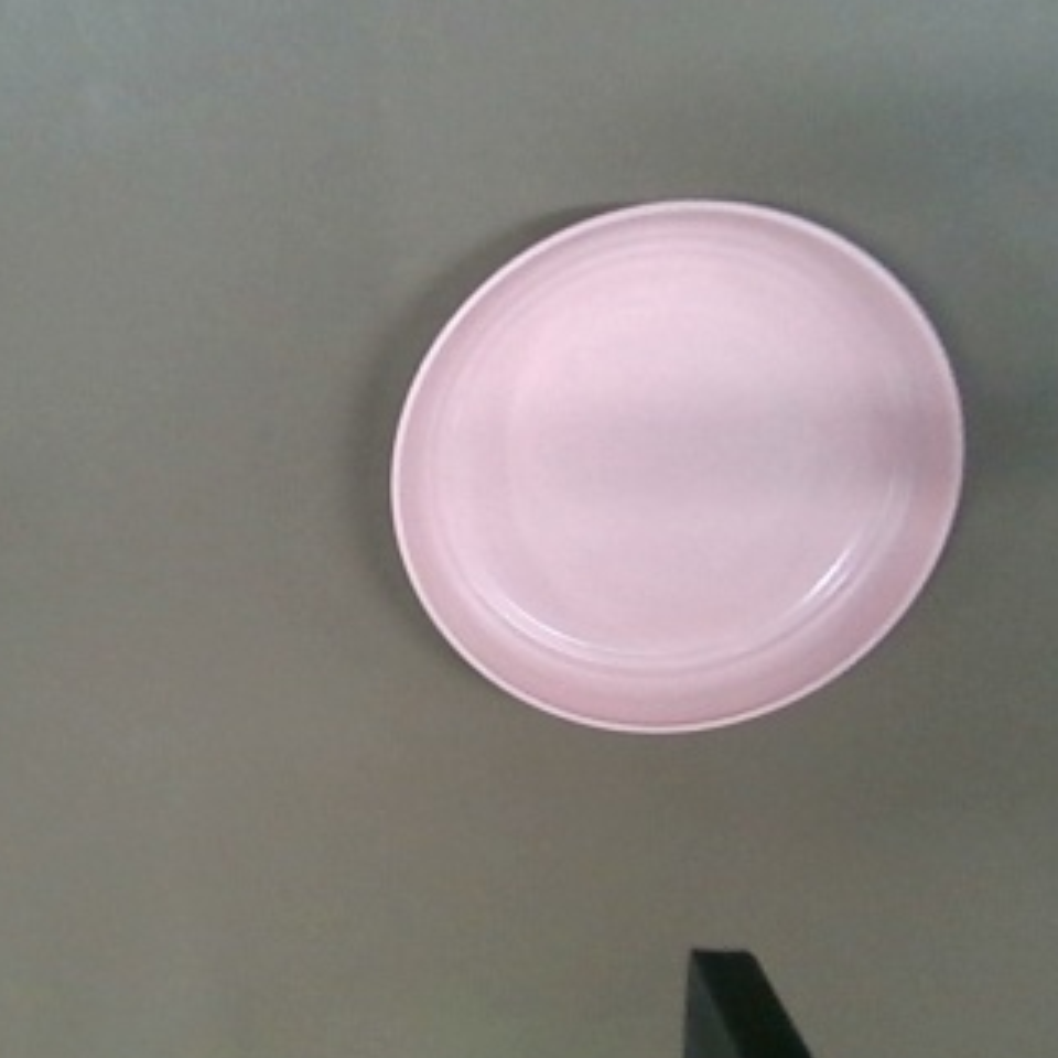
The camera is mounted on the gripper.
The span of the pastel pink plate from edge to edge is 200 mm.
Relative to the camera, the pastel pink plate sits at a depth of 467 mm.
